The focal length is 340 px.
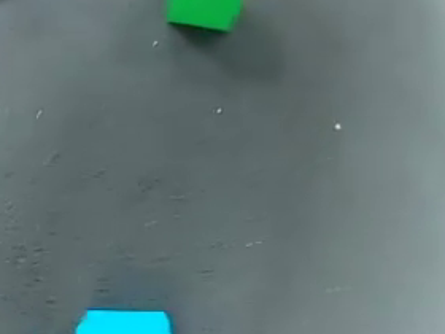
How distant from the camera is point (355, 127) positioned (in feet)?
0.53

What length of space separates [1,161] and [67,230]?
4.3 centimetres

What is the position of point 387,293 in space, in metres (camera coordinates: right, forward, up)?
(0.087, 0.147, -0.055)

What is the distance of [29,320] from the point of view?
106mm

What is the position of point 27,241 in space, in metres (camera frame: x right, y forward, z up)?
(-0.076, 0.113, -0.027)

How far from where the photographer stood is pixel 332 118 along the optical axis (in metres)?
0.16

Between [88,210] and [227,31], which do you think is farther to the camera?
[227,31]

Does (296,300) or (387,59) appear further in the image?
(387,59)

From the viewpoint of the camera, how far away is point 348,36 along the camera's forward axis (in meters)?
0.18

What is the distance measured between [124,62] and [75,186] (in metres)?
0.06

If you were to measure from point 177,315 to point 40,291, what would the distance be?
56 mm

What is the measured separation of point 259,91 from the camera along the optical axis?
0.15 m

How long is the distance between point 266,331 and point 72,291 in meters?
0.08

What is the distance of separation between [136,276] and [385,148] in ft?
0.46

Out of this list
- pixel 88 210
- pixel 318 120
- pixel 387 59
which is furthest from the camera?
pixel 387 59

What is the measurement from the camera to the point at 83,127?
0.13 meters

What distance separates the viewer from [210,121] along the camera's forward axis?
0.14m

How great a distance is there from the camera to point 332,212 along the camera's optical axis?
0.482ft

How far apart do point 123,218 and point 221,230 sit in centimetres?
3.9

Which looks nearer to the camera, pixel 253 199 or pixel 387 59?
pixel 253 199

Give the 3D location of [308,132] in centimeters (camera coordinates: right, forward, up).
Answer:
(4.1, 15.3, 1.7)

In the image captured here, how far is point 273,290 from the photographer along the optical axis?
13.2 cm

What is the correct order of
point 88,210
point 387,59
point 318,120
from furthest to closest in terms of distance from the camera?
point 387,59
point 318,120
point 88,210
